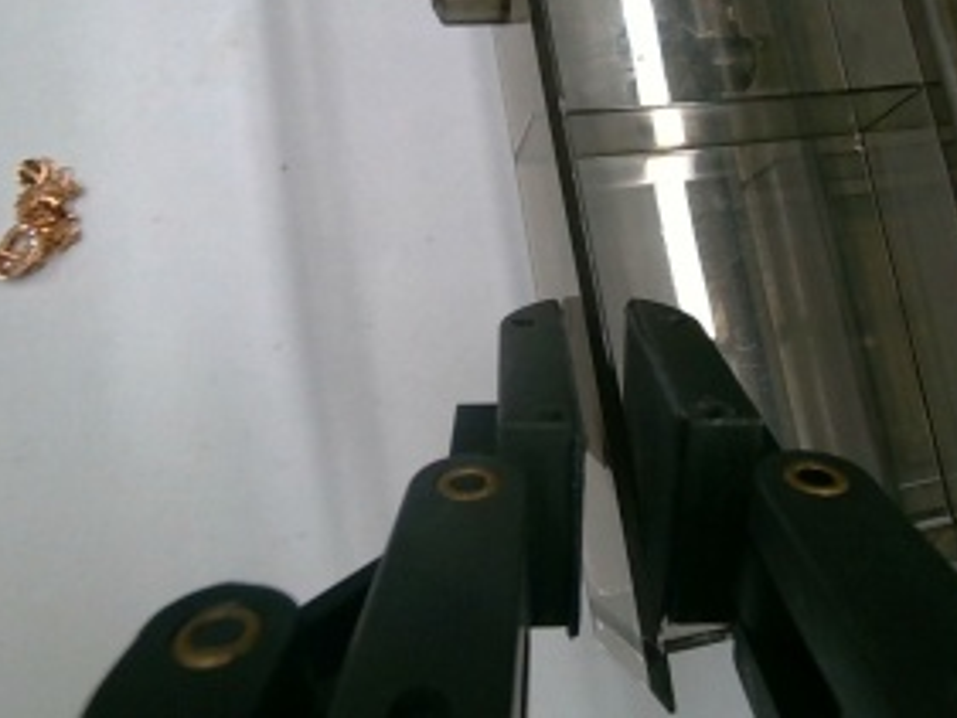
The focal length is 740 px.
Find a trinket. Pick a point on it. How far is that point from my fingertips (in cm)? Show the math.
Where the fingertips would meet: at (588, 352), depth ≈ 11.2 cm
Trinket: at (32, 219), depth ≈ 17.7 cm
Forward = object depth - fingertip depth = 17.7 - 11.2 = 6.5 cm
Right of the fingertips ≈ -12.8 cm
Down from the fingertips ≈ -2.8 cm
Total distance = √(forward² + right² + down²) = √(6.5² + (-12.8)² + (-2.8)²) = 14.6 cm
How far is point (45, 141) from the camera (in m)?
0.183
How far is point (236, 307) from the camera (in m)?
0.183
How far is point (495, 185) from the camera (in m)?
0.200
